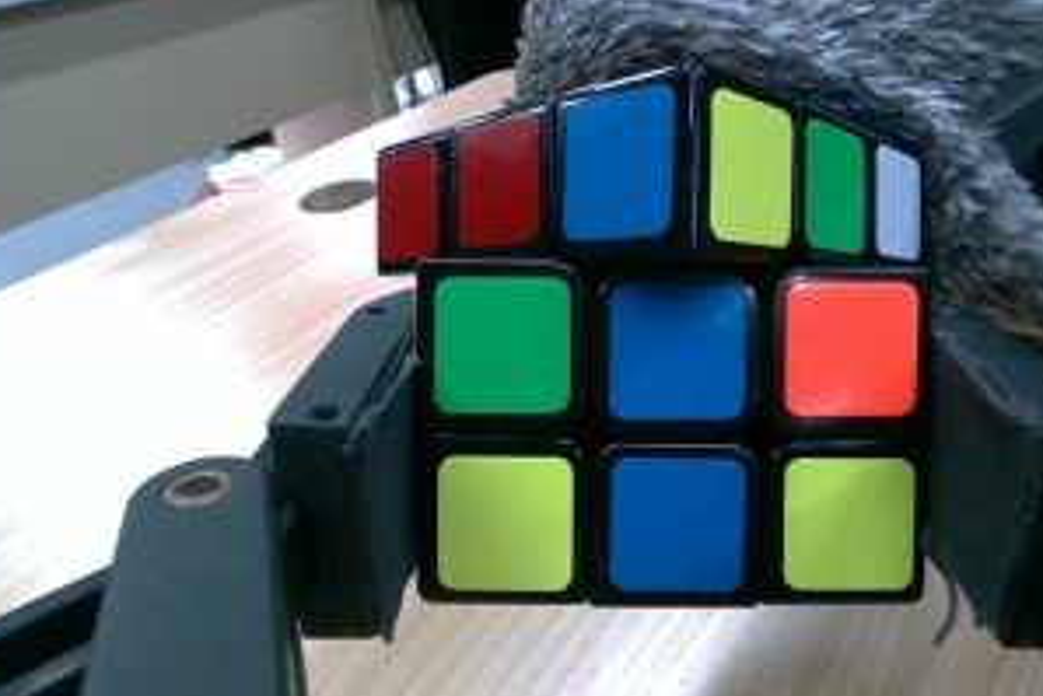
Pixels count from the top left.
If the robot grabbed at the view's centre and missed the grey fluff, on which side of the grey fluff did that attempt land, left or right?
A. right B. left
B
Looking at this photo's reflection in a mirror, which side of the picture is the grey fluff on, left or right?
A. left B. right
A
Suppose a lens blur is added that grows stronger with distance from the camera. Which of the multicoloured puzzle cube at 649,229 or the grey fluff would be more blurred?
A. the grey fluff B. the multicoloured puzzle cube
A
